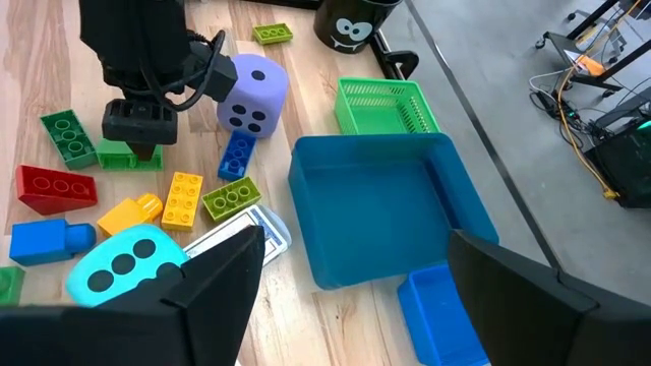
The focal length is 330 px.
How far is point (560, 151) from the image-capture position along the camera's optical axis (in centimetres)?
236.8

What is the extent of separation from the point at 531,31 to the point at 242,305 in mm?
3946

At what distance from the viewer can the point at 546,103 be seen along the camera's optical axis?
8.490ft

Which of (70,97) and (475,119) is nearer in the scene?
(70,97)

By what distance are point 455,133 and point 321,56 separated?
5.454 feet

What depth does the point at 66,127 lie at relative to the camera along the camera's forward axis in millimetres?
363

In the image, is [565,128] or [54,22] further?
[565,128]

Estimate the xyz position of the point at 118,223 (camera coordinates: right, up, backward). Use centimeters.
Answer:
(-20.6, -3.9, -32.5)

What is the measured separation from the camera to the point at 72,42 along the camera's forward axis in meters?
0.439

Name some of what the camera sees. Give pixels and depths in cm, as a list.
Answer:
- red brick (56,188): 32.4 cm

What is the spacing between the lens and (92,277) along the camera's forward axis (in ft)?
0.837

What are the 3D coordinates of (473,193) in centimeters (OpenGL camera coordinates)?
(20.9, -1.4, -46.9)

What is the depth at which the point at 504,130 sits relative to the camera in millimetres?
2247

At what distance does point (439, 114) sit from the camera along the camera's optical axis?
2090 mm

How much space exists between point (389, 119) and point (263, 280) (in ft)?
1.136

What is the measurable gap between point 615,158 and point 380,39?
2558 millimetres

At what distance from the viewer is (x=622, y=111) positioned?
2.442 meters

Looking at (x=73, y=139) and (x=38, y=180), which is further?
(x=73, y=139)
